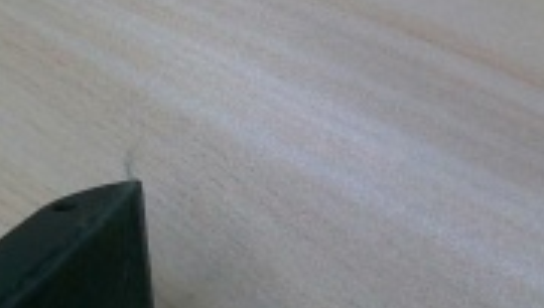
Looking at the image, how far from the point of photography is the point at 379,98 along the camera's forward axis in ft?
0.38

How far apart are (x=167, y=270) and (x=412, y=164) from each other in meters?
0.04

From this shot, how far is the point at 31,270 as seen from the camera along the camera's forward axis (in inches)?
2.63

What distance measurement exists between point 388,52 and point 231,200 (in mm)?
39

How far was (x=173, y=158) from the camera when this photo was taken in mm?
116

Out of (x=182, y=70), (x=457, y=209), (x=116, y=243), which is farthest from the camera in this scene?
(x=182, y=70)

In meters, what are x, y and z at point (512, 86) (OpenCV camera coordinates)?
(0.043, -0.012, 0.113)

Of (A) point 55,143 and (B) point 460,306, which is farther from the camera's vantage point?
(A) point 55,143

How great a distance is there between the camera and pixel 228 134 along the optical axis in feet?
0.38

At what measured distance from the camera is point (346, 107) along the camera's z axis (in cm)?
11.6

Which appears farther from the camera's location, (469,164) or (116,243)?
(469,164)

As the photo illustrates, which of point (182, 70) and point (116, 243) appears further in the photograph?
point (182, 70)

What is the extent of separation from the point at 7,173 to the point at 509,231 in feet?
0.28

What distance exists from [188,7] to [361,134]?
0.04 m

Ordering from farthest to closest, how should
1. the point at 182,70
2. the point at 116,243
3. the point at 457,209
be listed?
the point at 182,70 > the point at 457,209 > the point at 116,243

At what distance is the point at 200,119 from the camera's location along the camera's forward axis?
119mm

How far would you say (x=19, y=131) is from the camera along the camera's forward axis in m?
0.12

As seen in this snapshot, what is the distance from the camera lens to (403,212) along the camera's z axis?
0.345 feet

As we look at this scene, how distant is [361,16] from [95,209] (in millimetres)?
67

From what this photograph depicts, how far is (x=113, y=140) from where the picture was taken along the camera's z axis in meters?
0.12

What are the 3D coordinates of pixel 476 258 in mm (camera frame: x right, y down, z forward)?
(32, 16, 100)

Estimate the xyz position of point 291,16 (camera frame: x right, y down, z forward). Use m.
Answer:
(0.004, -0.026, 0.127)

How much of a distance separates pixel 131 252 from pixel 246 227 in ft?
0.09
